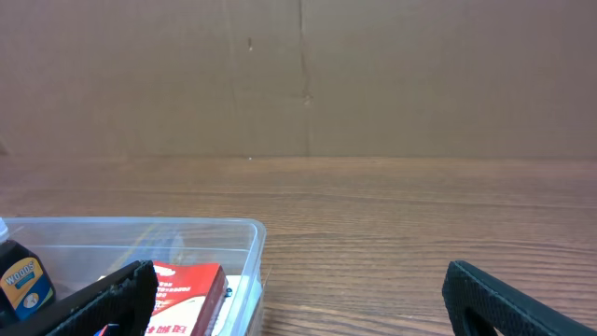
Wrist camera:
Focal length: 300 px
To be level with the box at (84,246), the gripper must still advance 18 centimeters.
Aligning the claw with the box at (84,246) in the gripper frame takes 23 centimeters to the left and 14 centimeters down.
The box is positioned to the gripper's left.
